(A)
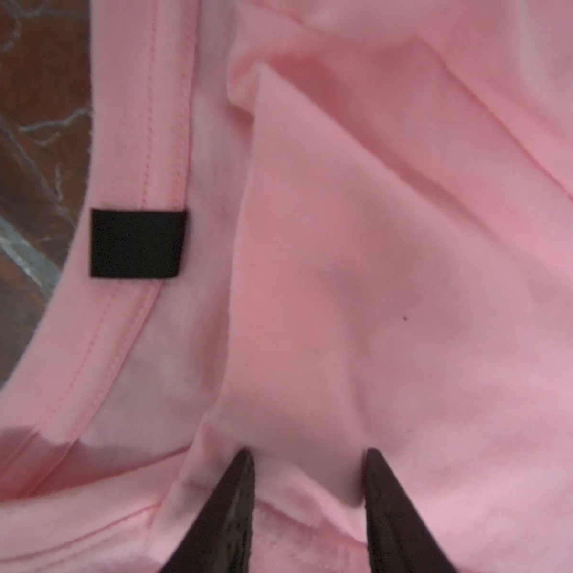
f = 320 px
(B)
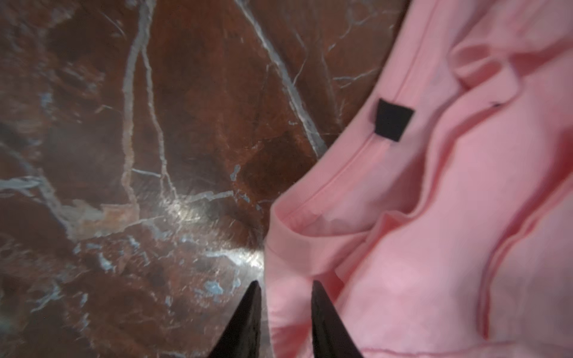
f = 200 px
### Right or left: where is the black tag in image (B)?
right

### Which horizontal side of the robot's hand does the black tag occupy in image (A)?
left

